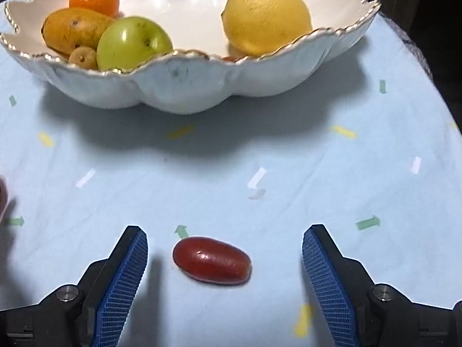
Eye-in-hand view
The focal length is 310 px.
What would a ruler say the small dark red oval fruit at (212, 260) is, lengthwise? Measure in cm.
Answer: Roughly 3.5 centimetres at its longest.
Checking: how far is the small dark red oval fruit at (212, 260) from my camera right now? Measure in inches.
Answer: Somewhere near 4.9 inches.
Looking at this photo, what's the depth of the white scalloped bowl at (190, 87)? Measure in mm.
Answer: The depth is 137 millimetres.
